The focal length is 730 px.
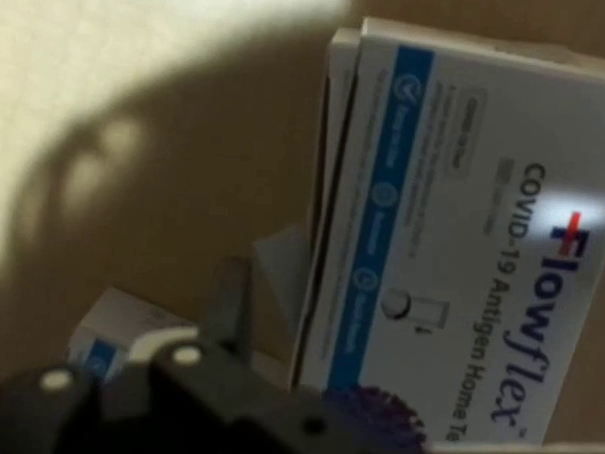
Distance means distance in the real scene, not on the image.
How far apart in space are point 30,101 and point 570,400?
202 millimetres

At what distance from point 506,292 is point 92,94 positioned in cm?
14.0

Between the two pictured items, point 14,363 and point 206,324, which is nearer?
point 206,324

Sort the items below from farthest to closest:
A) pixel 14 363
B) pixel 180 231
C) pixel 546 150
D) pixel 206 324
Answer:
pixel 14 363 > pixel 180 231 > pixel 546 150 > pixel 206 324

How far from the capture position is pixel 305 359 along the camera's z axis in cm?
18.2

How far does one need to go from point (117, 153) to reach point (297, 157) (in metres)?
0.06

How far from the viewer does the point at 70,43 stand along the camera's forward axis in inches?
8.76

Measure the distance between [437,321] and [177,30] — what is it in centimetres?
11.5

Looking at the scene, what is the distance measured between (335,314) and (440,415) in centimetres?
3.7

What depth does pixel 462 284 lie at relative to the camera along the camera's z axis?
6.60 inches

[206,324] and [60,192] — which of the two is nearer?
[206,324]

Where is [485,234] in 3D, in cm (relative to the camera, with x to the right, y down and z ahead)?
(4.1, 0.2, 16.3)

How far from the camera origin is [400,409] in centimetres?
18.1

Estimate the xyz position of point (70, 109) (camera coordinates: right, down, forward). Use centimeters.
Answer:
(-7.3, -3.7, 23.0)

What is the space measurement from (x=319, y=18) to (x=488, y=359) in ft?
0.35

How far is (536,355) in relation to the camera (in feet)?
0.56

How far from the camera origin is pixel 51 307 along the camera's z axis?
259mm

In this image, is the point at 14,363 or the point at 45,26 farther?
the point at 14,363

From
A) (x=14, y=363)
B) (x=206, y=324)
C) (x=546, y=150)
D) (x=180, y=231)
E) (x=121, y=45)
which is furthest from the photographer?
(x=14, y=363)

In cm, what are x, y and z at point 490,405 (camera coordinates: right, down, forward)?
(4.5, 4.3, 17.7)

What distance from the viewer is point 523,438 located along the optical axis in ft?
0.59

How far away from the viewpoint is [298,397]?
0.323 feet

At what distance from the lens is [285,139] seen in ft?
0.74
